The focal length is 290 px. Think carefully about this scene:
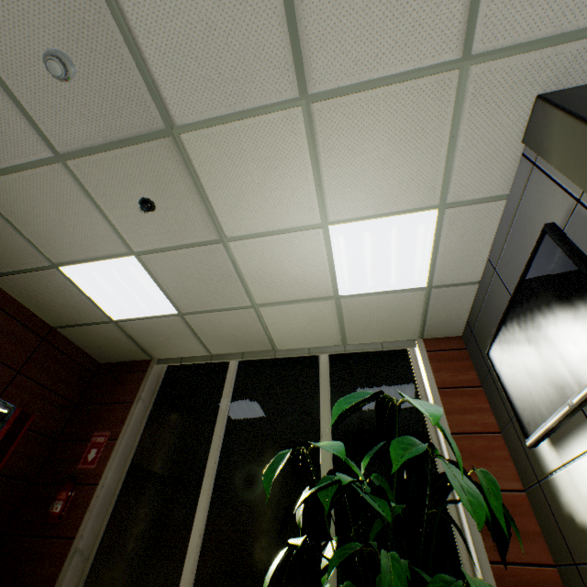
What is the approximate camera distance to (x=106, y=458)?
372 centimetres

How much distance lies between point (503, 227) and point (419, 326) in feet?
5.06

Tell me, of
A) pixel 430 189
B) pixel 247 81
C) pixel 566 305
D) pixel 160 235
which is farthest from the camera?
pixel 160 235

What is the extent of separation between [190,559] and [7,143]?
4.07 m

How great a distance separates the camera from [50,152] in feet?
7.66

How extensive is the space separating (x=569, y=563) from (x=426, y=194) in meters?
2.95

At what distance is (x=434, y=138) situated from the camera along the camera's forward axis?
2.12 m

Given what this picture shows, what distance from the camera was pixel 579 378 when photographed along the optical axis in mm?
1695

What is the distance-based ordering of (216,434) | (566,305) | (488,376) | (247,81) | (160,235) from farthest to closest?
(216,434) → (488,376) → (160,235) → (247,81) → (566,305)

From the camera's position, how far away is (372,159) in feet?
7.36

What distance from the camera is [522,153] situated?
7.06 ft

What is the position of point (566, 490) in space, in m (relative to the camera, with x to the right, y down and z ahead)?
(1.94, 1.40, 2.08)

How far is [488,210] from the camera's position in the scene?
98.6 inches

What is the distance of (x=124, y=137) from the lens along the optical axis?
222 cm

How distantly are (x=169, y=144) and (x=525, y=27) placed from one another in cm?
237

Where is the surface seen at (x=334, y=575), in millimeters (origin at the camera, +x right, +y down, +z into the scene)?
(367, 2534, 2637)

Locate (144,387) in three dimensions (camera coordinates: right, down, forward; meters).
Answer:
(-2.19, 1.38, 4.31)

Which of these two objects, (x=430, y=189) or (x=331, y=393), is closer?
(x=430, y=189)

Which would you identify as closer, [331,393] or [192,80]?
[192,80]

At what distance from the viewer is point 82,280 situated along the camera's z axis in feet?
11.1

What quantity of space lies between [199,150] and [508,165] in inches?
93.0

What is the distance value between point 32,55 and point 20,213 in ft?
4.85

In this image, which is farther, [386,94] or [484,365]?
[484,365]
